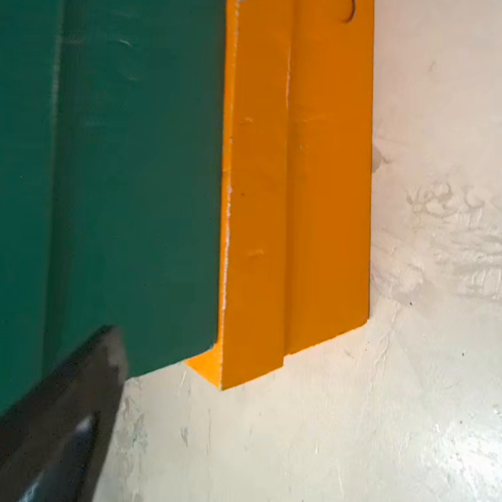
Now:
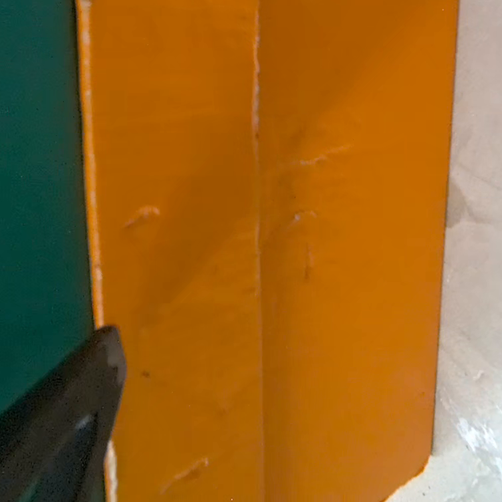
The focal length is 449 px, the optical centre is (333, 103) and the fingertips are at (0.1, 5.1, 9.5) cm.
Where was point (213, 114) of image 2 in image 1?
[273, 84]
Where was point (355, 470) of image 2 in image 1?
[327, 301]
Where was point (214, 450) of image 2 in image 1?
[265, 248]
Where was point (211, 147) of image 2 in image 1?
[273, 99]
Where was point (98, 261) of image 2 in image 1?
[231, 135]
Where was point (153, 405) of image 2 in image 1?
[244, 211]
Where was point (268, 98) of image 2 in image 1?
[292, 83]
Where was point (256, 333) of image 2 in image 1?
[286, 194]
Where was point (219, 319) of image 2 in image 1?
[270, 180]
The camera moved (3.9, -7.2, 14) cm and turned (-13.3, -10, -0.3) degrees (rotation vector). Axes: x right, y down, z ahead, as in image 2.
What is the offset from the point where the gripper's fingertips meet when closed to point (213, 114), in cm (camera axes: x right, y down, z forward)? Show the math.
Same point in image 1: (273, 84)
Lens distortion: small
Corrected for the turn = (273, 84) rotated by (13.3, 10, 0.3) degrees = (352, -23)
Shift in x = 352 - 213 = 139 px
Pixels from centre = 352 - 333 = 19 px
Depth = (focal length · move right - pixels from centre · move ahead) / shift = (449 · 3.9 - 19 · 14) / 139 = (1751.1 - 266) / 139 = 1485.1 / 139 = 10.7 cm
Right of the camera = (x - centre x) · depth / focal length = (213 - 333) · 10.7 / 449 = -2.9 cm
Down from the camera = (y - centre y) · depth / focal length = (114 - 103) · 10.7 / 449 = 0.3 cm
Offset = (right, down, depth) - fingertips = (-2.9, 0.3, 10.7) - (0.1, 5.1, 9.5) = (-3.0, -4.8, 1.2) cm
Would the fingertips close on that exact spot? no
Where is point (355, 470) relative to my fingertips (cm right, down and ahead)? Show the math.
Same point in image 1: (327, 301)
Lens distortion: small
Corrected for the turn = (327, 301) rotated by (13.3, 10, 0.3) degrees = (403, 188)
Shift in y = 188 - 470 = -282 px
Pixels from centre = 188 - 103 = 85 px
Depth = (focal length · move down - pixels from centre · move ahead) / shift = (449 · (-7.2) - 85 · 14) / (-282) = (-3232.8 - 1190) / (-282) = -4422.8 / (-282) = 15.7 cm
Right of the camera ≈ 0.8 cm
Down from the camera ≈ 12.0 cm
Offset = (right, down, depth) - fingertips = (0.8, 12.0, 15.7) - (0.1, 5.1, 9.5) = (0.7, 6.9, 6.2) cm
Would the fingertips close on that exact spot? no
